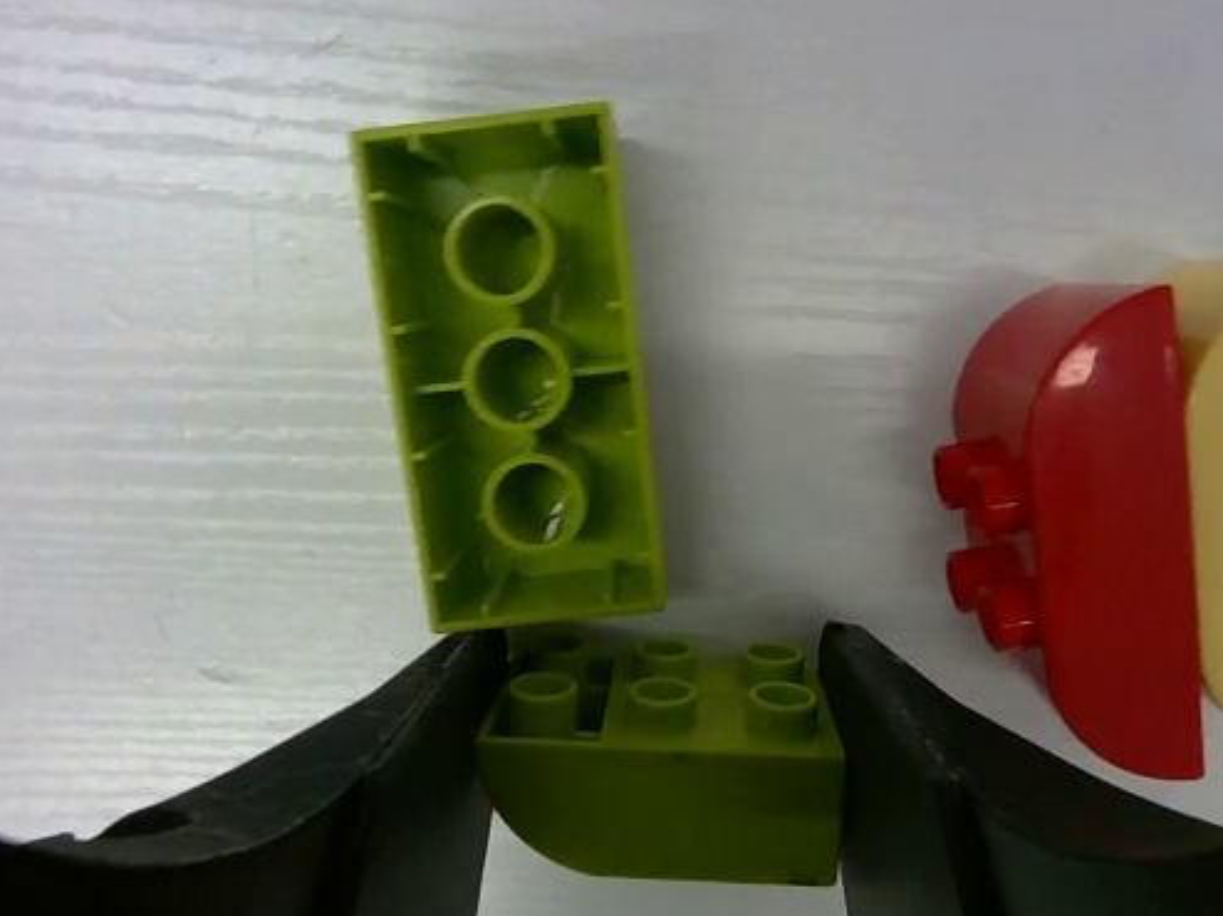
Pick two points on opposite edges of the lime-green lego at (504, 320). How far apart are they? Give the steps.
Physical size ≈ 6.4 cm
Opposite edges: (481, 116), (540, 620)
Apparent size = √((540 - 481)² + (620 - 116)²) = 507 px
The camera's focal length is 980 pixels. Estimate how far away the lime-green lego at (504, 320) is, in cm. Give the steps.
Depth = focal length · physical size / apparent size = 980 · 6.4 / 507 = 12.4 cm
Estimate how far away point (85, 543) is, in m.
0.148
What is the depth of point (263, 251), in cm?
13.9
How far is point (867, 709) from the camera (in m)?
0.113
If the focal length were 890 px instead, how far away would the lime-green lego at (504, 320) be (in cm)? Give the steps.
Depth = focal length · physical size / apparent size = 890 · 6.4 / 507 = 11.2 cm
